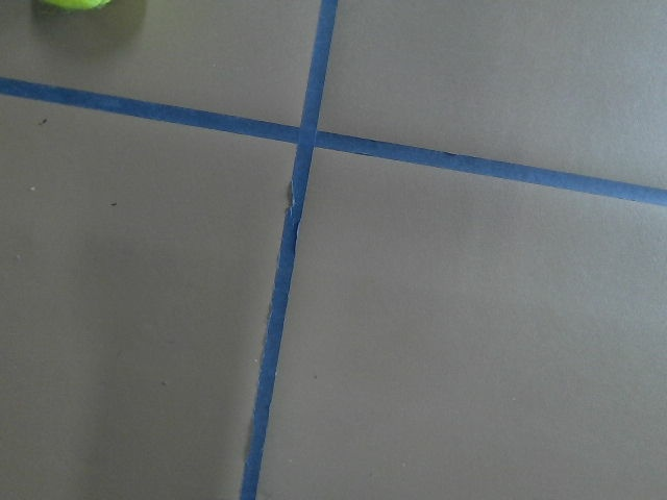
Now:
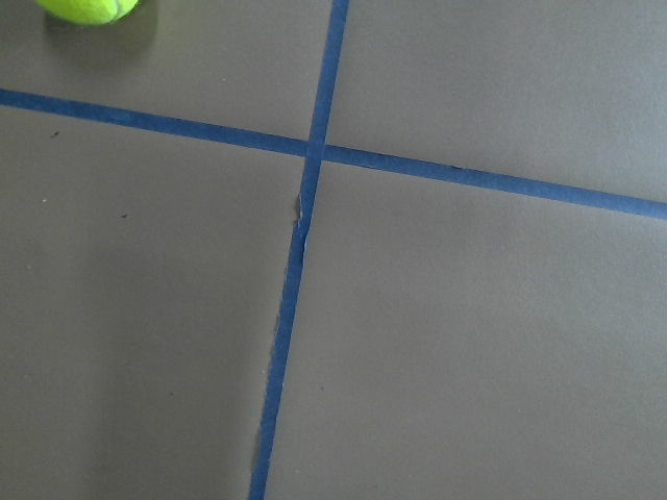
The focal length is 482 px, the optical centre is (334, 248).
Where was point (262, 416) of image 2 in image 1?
[255, 405]
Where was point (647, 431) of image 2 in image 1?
[642, 418]
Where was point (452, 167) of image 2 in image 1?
[446, 153]
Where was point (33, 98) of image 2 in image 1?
[20, 85]
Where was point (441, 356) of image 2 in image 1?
[435, 344]
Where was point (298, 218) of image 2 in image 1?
[290, 205]
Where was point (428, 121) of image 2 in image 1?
[421, 107]
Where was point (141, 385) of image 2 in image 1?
[132, 375]
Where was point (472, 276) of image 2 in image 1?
[466, 263]
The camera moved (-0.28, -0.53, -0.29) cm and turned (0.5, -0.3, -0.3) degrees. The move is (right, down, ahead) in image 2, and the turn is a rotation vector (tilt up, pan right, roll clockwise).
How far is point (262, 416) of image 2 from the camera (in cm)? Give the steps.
Match in image 1: (255, 405)
Lens distortion: small
With the camera's turn undone = (255, 405) rotated by (-0.5, 0.3, 0.3) degrees = (257, 409)
Parallax in y = 409 - 416 = -7 px, too small to triangulate
Depth ≈ 30.6 cm
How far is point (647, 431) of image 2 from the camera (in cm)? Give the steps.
Match in image 1: (642, 418)
Lens distortion: small
With the camera's turn undone = (642, 418) rotated by (-0.5, 0.3, 0.3) degrees = (646, 425)
Parallax in y = 425 - 431 = -6 px, too small to triangulate
Depth ≈ 31.1 cm
